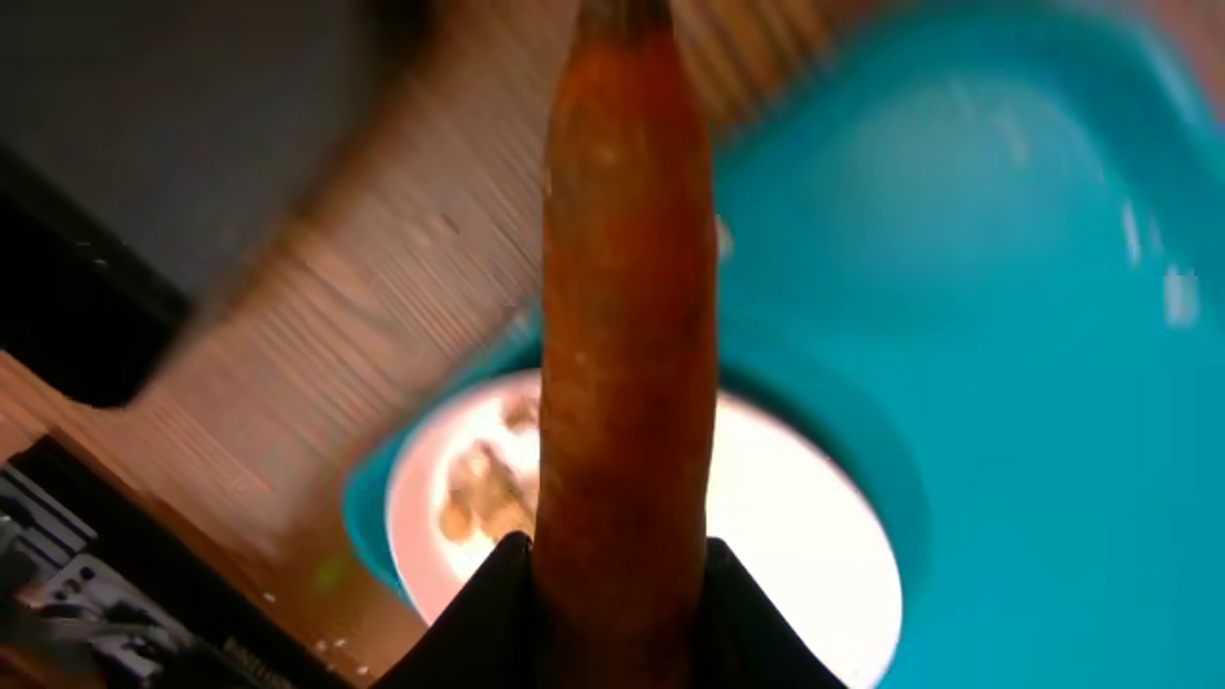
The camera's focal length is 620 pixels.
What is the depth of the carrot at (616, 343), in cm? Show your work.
Real size ≈ 2.0 cm
Opposite edges: (544, 341), (714, 347)
Size in the image = √((714 − 544)² + (347 − 341)²) = 170 px
Distance from the camera = focal length × real size ÷ size in the image = 620 × 2.0 ÷ 170 = 7.3 cm
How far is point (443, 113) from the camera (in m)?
0.18
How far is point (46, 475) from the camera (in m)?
0.29
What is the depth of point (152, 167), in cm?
20.4
